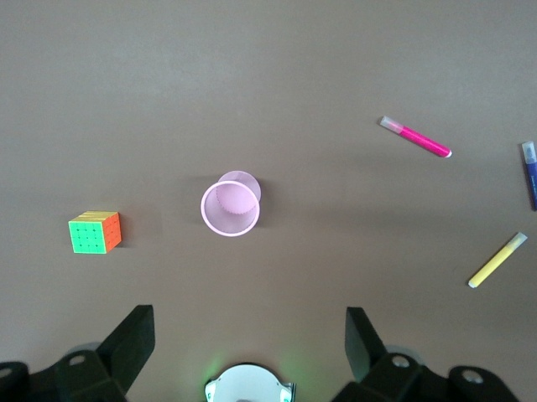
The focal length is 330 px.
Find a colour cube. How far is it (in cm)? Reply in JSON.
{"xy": [96, 232], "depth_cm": 56.1}
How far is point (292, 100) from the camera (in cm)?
54.3
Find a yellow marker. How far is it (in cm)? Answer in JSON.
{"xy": [518, 239], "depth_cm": 59.2}
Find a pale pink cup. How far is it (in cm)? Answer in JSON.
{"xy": [230, 203], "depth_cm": 59.1}
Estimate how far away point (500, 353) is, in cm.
66.9
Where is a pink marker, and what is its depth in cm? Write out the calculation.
Pixel: (407, 133)
Edge pixels: (381, 120), (450, 155)
Span in the image = √((450 - 381)² + (155 - 120)²) = 77 px
Actual span ≈ 13.4 cm
Distance from the camera = focal length × actual span / span in the image = 330 × 13.4 / 77 = 57.4 cm
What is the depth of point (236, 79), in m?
0.537
